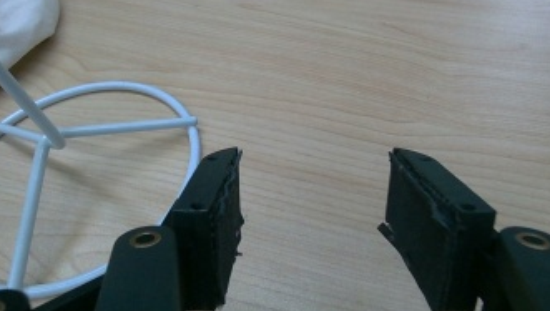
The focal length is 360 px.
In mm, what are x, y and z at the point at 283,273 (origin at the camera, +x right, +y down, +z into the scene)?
(4, 51, 155)

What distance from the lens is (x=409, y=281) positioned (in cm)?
14.9

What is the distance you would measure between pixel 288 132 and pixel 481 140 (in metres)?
0.104

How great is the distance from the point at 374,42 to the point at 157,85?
0.494 feet

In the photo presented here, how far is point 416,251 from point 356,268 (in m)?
0.071

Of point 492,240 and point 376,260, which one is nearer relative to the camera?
point 492,240

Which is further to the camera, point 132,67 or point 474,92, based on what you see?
point 132,67

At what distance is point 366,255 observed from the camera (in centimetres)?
15.8

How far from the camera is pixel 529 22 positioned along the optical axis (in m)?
0.252

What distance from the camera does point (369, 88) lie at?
0.724 feet

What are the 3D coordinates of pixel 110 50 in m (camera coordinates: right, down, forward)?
(-0.120, -0.076, 0.263)

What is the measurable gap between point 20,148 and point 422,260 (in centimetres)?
22.6

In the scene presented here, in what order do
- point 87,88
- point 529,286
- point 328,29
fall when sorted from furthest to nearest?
point 328,29 → point 87,88 → point 529,286

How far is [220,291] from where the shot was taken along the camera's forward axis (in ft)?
0.255

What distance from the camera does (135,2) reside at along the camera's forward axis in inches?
11.99

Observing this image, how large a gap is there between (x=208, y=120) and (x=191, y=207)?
0.472 ft

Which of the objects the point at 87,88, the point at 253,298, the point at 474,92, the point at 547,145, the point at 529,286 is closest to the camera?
the point at 529,286

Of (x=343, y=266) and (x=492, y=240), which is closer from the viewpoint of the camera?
(x=492, y=240)

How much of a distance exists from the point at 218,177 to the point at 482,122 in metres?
0.173

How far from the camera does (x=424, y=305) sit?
0.143 m

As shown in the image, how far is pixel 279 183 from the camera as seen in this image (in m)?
0.183

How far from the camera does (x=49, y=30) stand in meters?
0.277

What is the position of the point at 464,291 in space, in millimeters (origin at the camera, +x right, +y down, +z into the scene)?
(40, 29, 75)
